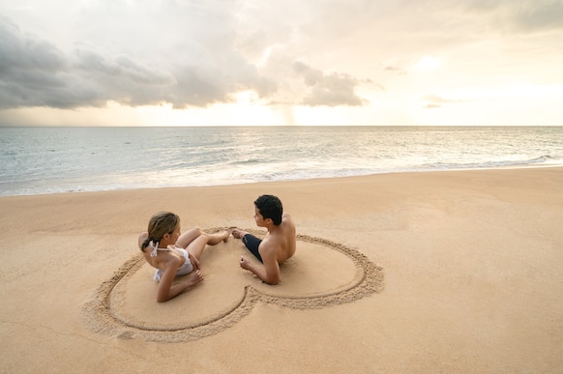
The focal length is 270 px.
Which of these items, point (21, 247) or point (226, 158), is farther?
point (226, 158)

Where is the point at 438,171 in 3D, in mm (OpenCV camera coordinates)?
(8073, -802, 13739)

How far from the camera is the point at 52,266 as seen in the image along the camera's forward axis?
4.19m

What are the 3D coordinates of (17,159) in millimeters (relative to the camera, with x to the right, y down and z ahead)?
(-23915, -2471, 24294)

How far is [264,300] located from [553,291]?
11.9 ft

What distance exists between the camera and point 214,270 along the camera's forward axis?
3.98 meters

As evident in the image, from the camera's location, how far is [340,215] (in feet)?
21.0

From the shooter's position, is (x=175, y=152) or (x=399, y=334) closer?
(x=399, y=334)

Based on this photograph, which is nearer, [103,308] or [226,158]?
[103,308]

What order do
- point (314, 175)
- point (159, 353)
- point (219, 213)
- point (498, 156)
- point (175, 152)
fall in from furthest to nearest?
point (175, 152)
point (498, 156)
point (314, 175)
point (219, 213)
point (159, 353)

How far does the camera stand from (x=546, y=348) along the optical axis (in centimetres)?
253

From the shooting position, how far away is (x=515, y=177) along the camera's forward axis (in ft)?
34.2

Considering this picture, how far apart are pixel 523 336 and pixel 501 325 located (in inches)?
7.4

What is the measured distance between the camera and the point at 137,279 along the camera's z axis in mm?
3801

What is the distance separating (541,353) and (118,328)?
13.6ft

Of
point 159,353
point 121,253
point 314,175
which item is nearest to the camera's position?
point 159,353

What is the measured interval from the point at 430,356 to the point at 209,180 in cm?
1352

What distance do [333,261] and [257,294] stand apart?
56.9 inches

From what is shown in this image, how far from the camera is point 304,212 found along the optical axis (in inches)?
265

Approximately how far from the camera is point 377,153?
90.9 feet

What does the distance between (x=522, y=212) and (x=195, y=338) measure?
24.2 ft

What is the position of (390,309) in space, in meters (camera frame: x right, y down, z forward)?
(1.27, 1.43, 3.13)

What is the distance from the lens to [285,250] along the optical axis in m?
3.94
